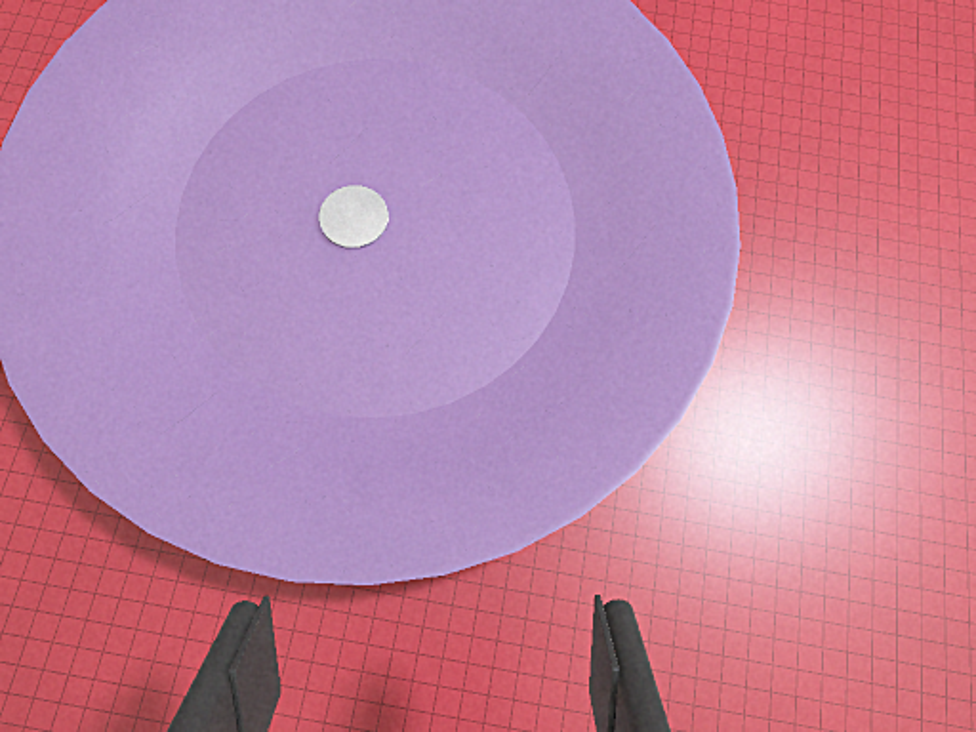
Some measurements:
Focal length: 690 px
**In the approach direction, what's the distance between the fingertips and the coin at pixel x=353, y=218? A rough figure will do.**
approx. 6 in

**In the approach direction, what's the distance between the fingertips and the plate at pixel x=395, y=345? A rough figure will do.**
approx. 5 in

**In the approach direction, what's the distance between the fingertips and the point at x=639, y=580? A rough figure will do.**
approx. 3 in

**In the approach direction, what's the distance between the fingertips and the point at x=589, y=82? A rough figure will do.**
approx. 7 in

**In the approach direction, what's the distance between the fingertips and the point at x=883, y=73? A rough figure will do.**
approx. 8 in

